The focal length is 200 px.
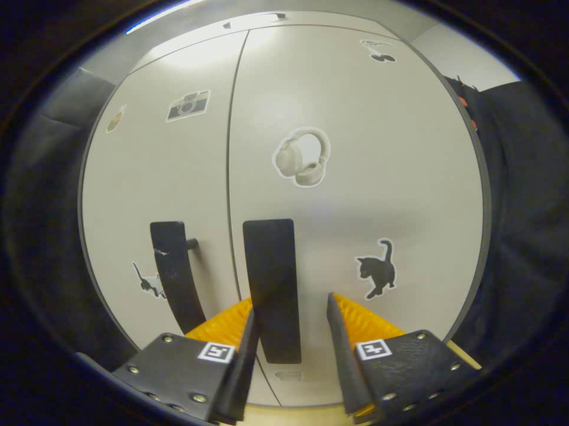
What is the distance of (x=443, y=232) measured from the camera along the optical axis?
13.0 cm

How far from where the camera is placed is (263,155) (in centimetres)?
14.2

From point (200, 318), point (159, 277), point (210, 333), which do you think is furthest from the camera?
point (159, 277)

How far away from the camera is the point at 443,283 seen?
13.0 centimetres

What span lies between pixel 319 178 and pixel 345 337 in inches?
4.79

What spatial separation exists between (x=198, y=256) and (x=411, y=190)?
19.2cm

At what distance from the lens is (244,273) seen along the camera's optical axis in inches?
5.71

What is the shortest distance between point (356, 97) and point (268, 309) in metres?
0.207

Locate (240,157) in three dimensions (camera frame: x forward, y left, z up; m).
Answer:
(0.143, 0.035, 0.050)

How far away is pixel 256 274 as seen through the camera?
0.108 metres

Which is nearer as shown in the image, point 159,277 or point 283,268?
point 283,268

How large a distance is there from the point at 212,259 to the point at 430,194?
0.655ft

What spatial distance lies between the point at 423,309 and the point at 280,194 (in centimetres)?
19.5

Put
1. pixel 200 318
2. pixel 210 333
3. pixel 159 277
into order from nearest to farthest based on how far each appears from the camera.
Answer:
1. pixel 210 333
2. pixel 200 318
3. pixel 159 277

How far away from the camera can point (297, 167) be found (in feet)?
0.460

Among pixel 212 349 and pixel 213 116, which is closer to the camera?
pixel 212 349

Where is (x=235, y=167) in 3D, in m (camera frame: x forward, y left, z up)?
(0.144, 0.040, 0.041)

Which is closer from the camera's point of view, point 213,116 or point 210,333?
point 210,333

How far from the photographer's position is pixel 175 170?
0.485 feet

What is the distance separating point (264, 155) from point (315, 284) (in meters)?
0.123

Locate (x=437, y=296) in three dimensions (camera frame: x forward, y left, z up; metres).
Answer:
(0.131, -0.158, -0.098)

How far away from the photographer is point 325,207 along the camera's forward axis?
5.48 inches

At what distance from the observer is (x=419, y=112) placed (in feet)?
0.420
